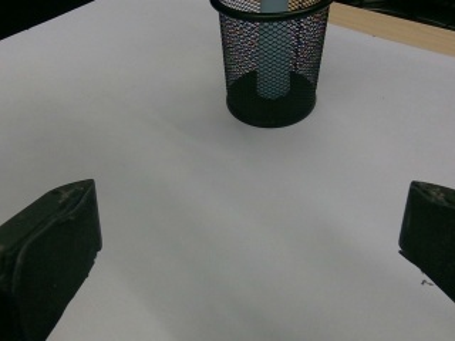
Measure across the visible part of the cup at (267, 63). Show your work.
Physical span ≈ 7.5 cm
Endpoints: (223, 63), (320, 63)
Span in pixels = 320 − 223 = 97 px
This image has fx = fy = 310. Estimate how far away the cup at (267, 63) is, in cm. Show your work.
Distance = focal length × physical span / span in pixels = 310 × 7.5 / 97 = 24.0 cm
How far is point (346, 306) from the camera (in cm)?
17.2
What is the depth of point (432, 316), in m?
0.164
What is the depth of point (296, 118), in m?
0.266
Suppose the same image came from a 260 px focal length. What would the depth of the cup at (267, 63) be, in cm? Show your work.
Distance = focal length × physical span / span in pixels = 260 × 7.5 / 97 = 20.1 cm
